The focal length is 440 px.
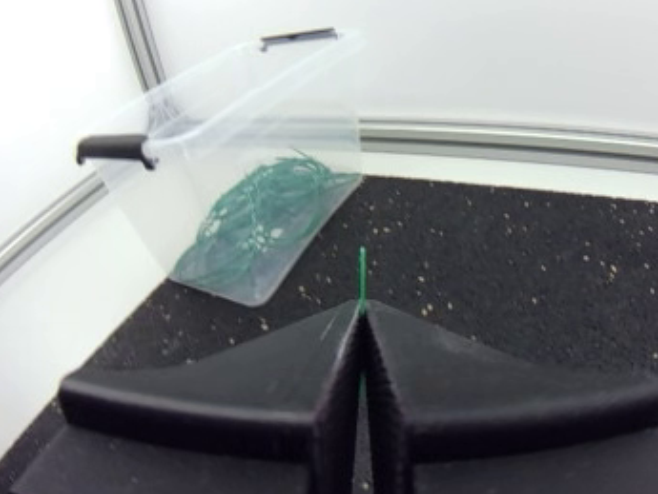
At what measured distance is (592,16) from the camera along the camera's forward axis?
0.378 m

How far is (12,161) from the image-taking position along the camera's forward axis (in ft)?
1.921

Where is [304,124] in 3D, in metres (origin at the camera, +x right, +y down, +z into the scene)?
(-0.024, -0.113, 0.391)

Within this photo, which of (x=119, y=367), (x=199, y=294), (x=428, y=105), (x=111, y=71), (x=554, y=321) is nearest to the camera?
(x=554, y=321)

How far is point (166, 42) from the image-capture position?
2.411ft

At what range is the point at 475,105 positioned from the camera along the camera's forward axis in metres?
0.532

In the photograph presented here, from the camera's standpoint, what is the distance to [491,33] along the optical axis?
45.8 centimetres

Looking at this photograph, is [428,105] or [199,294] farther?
[428,105]

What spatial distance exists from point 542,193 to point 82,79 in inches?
30.45

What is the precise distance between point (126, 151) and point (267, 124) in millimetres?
118

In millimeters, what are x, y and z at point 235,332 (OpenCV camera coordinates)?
(-82, 76, 372)

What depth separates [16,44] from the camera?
53.3 cm

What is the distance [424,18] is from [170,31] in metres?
0.496

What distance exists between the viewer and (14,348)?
427mm

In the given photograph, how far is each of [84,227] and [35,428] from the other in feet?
1.319

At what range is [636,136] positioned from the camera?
1.379 feet

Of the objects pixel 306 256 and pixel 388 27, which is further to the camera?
pixel 388 27

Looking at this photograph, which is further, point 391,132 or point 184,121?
point 391,132

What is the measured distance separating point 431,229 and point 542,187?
0.152m

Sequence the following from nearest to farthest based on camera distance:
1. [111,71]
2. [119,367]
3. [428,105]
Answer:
[119,367] < [428,105] < [111,71]

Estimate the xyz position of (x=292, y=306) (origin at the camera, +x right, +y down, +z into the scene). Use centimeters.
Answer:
(-3.2, 5.3, 38.3)

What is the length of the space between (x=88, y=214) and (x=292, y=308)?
50.4 centimetres

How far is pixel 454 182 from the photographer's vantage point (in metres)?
0.476
